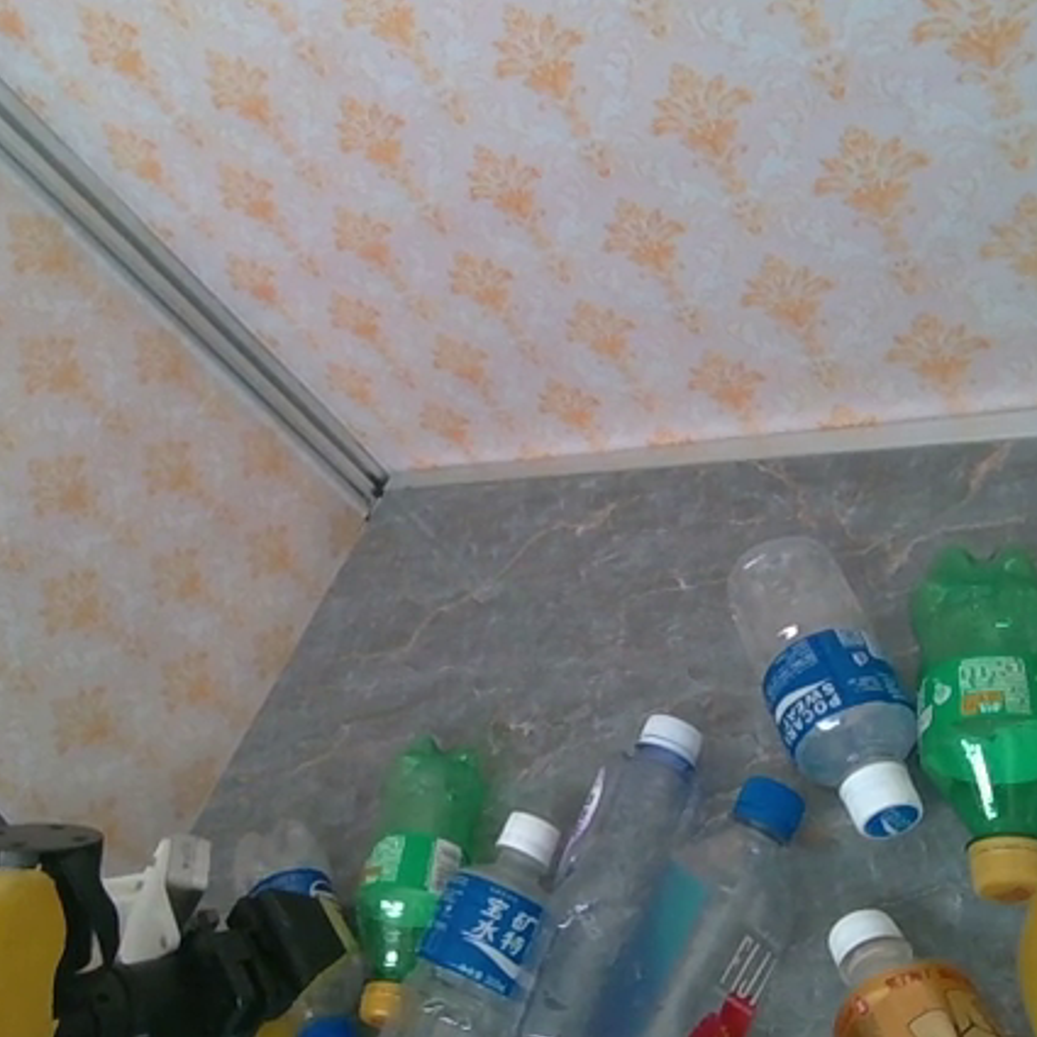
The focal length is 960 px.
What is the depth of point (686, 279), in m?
0.60
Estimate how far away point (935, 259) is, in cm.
51.7
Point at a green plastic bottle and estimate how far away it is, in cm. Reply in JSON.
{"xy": [430, 801], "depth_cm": 55.2}
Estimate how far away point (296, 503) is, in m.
0.92
